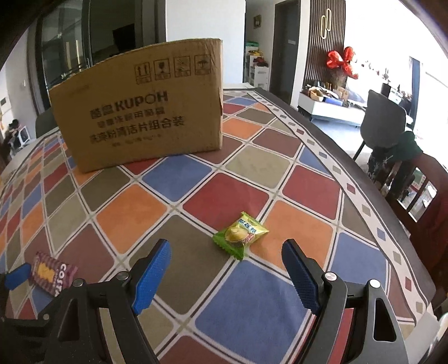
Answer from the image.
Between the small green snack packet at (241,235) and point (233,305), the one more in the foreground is point (233,305).
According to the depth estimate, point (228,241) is 130 mm from the camera.
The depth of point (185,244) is 140 mm.
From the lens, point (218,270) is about 125 mm away.
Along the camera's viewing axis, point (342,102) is 1768 mm out.
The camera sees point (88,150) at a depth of 180 mm.
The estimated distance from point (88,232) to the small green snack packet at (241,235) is 161 mm.
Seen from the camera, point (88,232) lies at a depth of 140 mm.
